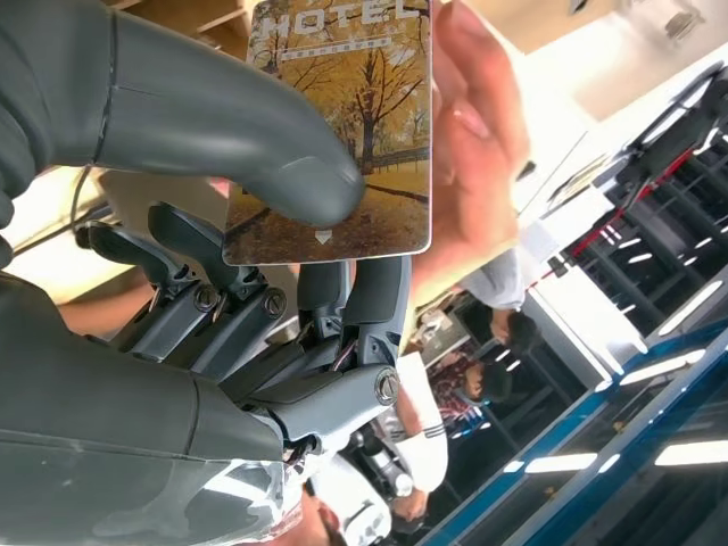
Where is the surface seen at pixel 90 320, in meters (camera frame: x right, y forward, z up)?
(-0.359, 0.628, -0.062)

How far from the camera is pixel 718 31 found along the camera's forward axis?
2.876 feet

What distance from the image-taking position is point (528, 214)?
0.717 m

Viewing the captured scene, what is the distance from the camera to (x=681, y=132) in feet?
2.240

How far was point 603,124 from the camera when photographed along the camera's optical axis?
0.580 meters

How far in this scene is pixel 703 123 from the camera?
661 mm

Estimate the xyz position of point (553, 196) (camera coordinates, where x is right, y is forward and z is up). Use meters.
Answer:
(0.268, 0.701, 0.109)

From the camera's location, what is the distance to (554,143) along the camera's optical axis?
0.600 m

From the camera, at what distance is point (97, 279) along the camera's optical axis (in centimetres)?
60.9

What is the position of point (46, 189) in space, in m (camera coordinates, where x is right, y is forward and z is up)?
(-0.301, 0.452, 0.079)

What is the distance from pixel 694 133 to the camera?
673mm

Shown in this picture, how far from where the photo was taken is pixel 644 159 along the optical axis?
73.0 cm
